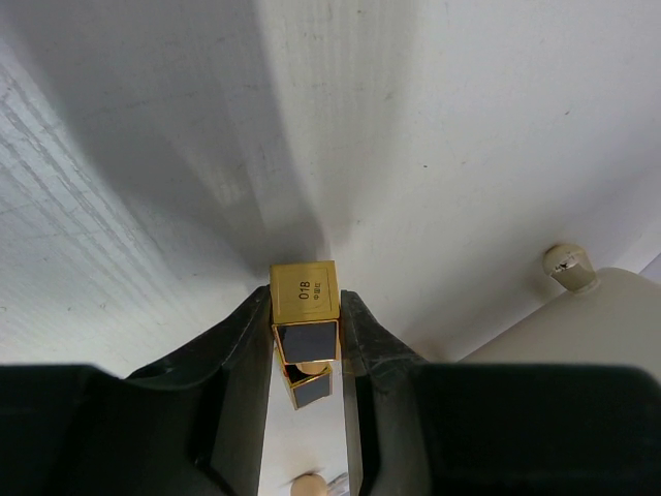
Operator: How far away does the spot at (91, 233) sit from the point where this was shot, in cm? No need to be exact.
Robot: The depth is 11 centimeters.
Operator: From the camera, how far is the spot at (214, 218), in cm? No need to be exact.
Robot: Around 12 centimeters.
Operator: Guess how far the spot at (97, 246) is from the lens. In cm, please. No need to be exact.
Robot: The depth is 11 centimeters.
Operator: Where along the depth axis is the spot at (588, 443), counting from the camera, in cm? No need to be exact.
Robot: 3 centimeters.
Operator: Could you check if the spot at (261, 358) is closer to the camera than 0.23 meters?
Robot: Yes.
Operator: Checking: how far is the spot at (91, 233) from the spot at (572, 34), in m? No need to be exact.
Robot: About 0.15 meters apart.
